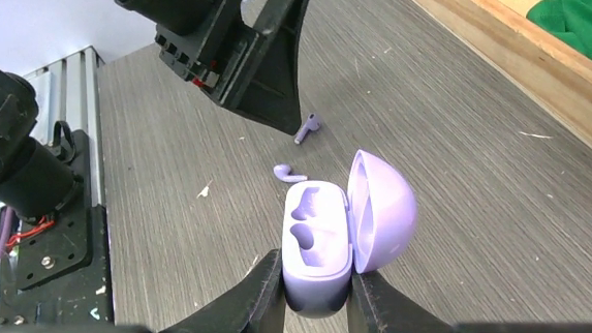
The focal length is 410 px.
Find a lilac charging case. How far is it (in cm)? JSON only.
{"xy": [338, 233], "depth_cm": 12.4}
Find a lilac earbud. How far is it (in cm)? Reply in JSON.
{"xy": [312, 124], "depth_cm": 38.4}
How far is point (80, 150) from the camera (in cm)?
44.6
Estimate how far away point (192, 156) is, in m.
0.413
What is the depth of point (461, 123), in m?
0.354
